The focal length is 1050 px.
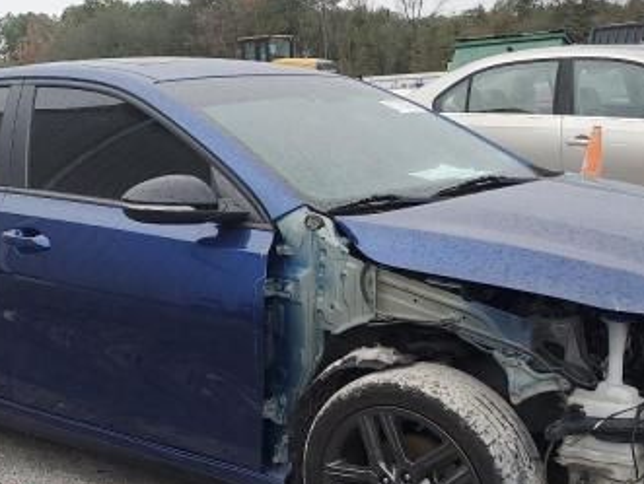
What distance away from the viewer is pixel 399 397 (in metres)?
2.98

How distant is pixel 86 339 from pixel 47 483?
82 centimetres

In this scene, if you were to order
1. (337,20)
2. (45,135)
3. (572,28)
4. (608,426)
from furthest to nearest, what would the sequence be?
(337,20) → (572,28) → (45,135) → (608,426)

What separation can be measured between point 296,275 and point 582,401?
3.06 feet

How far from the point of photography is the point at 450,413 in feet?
9.47

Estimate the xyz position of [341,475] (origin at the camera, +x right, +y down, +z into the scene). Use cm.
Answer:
(6, 71, 313)

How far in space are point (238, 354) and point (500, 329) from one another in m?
0.83

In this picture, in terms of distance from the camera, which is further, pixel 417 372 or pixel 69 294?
pixel 69 294

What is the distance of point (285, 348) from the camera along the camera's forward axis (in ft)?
10.7

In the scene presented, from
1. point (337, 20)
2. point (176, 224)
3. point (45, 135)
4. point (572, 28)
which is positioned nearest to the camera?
point (176, 224)

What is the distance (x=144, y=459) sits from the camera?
3660mm

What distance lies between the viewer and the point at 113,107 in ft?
12.5

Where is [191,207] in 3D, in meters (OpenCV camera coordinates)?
(-0.40, -0.11, 3.24)

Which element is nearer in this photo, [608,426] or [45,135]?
[608,426]

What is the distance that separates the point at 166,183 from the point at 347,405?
89cm

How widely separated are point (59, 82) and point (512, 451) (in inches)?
89.1

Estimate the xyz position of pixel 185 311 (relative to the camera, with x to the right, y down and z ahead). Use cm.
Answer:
(-44, 23, 337)

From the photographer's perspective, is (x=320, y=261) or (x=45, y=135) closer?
(x=320, y=261)

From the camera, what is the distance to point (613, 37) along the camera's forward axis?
1914 centimetres

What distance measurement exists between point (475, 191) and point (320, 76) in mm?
1060

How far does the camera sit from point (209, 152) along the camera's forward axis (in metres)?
3.48

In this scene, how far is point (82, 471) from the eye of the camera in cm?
424

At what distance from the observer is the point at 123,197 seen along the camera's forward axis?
346cm
